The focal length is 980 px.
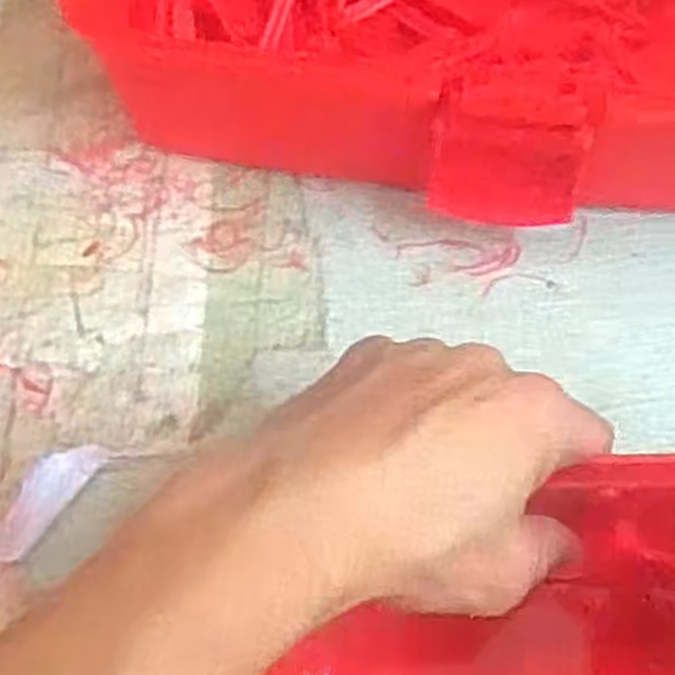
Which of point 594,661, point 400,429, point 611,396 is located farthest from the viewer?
point 611,396

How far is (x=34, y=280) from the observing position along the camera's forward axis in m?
0.42

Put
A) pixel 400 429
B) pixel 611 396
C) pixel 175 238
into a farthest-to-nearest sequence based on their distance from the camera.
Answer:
pixel 175 238 > pixel 611 396 > pixel 400 429

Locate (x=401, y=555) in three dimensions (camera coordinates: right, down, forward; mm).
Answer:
(17, 57, 256)

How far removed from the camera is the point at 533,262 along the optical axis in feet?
1.36

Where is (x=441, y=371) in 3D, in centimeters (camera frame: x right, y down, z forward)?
(3.1, 1.0, 29.0)

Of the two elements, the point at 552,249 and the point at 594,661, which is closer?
the point at 594,661

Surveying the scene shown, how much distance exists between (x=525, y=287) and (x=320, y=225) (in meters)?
0.09

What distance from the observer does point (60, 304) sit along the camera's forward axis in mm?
418

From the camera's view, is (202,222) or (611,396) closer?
(611,396)

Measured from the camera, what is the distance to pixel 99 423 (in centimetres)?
39.4

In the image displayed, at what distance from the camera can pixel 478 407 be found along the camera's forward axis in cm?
27.6

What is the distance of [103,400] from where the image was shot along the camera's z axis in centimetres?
40.0

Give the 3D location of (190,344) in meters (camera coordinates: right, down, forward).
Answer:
(-0.060, 0.002, 0.410)

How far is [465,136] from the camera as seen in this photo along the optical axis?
368 mm

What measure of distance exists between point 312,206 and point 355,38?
78 millimetres

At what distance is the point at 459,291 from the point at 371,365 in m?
0.12

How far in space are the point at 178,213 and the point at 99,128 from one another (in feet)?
0.19

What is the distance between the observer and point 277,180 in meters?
0.44

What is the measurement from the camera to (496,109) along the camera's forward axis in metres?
0.36

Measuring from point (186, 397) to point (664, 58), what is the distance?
10.43 inches

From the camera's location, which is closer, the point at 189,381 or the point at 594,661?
the point at 594,661

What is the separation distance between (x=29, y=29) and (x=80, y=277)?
13.8 cm
